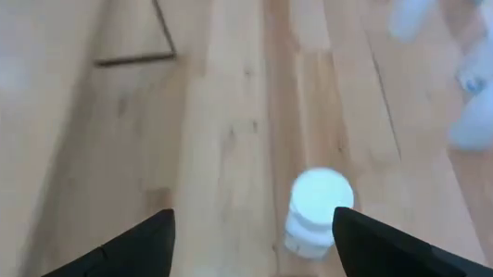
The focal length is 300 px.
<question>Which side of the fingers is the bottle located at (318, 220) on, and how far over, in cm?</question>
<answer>4.7 centimetres right</answer>
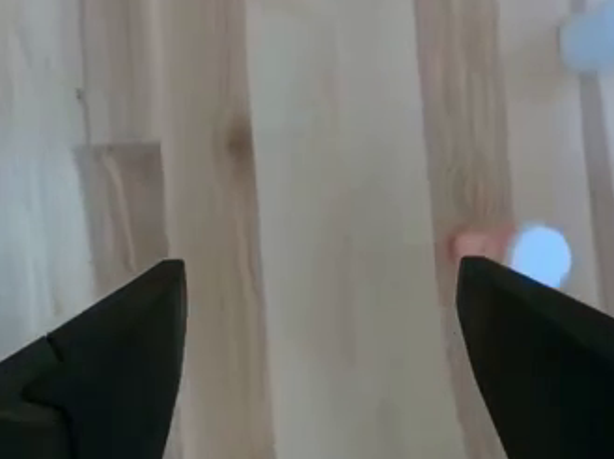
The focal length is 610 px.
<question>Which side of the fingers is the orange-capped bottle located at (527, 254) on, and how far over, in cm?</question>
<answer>9.6 centimetres right</answer>
